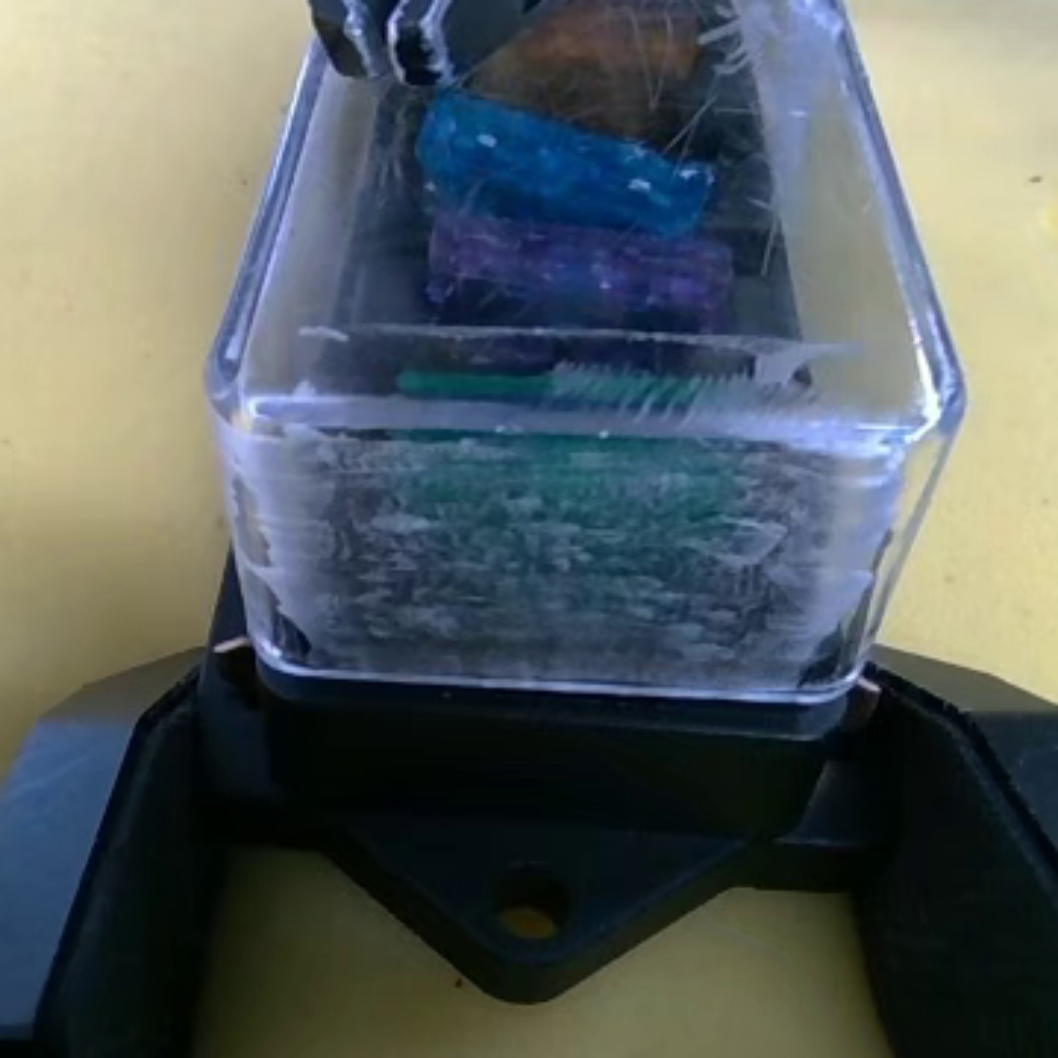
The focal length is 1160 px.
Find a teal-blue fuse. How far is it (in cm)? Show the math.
Location: (512, 166)
Edge pixels: (421, 138), (697, 219)
Span in pixels = √((697 − 421)² + (219 − 138)²) = 288 px
Actual span ≈ 1.9 cm
Distance from the camera = focal length × actual span / span in pixels = 1160 × 1.9 / 288 = 7.7 cm
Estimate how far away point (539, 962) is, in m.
0.08
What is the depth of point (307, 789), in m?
0.08
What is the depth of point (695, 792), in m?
0.08
